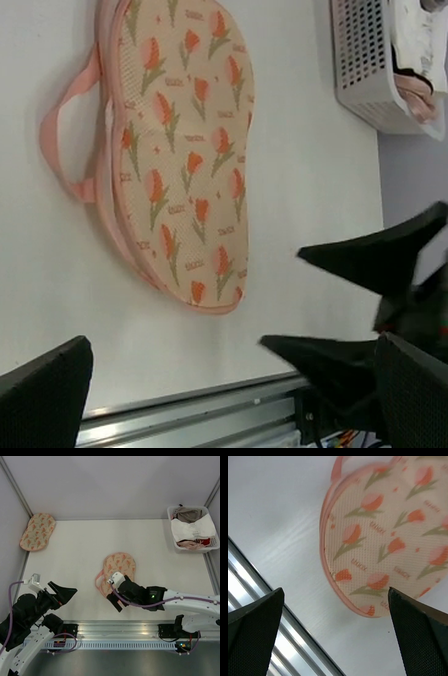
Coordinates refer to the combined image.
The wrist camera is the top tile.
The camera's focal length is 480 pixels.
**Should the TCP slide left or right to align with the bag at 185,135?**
Left.

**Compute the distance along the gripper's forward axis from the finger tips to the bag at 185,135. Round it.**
Approx. 30 centimeters.

